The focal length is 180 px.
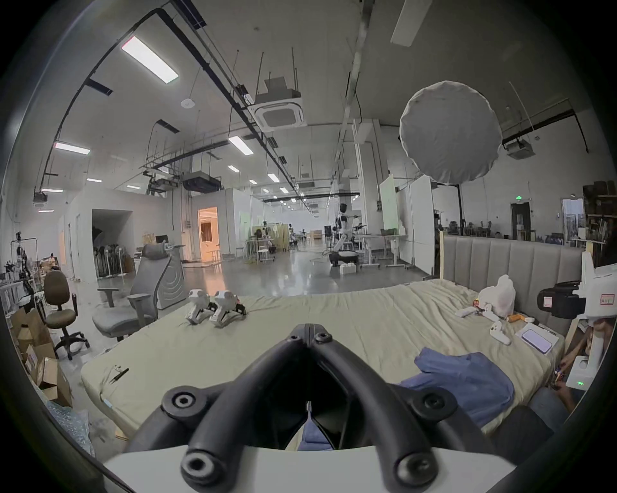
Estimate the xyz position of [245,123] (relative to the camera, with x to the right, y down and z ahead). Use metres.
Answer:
(-1.471, -2.893, 3.462)

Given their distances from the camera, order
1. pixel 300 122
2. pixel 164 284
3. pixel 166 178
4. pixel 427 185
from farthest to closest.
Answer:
pixel 166 178 → pixel 300 122 → pixel 427 185 → pixel 164 284

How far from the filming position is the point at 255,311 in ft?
3.302

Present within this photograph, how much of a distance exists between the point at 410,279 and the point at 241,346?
115.41 inches

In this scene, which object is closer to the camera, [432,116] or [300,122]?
[432,116]

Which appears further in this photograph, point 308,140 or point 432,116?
point 308,140

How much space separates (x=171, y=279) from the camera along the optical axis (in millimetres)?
2173

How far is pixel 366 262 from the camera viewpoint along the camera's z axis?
14.515 ft

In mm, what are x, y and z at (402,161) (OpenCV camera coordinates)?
(3774, -3422, 6190)

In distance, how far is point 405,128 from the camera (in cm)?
103.3

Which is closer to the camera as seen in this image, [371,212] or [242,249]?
[371,212]

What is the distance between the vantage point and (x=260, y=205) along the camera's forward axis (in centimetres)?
786.3

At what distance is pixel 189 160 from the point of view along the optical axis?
6.126 meters

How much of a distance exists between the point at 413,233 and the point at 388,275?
109.1 cm

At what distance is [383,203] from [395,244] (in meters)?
1.148

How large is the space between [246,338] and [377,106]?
269.68 inches

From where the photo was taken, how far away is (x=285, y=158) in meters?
7.750

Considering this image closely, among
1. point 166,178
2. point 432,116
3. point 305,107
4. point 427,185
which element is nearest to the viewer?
point 432,116

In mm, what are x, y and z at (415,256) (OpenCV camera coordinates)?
(2194, 194, 3335)

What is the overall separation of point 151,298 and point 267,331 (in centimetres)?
108.3

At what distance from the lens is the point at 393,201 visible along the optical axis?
154.04 inches

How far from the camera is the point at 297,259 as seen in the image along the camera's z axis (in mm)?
5973

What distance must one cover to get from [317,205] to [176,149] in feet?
21.947
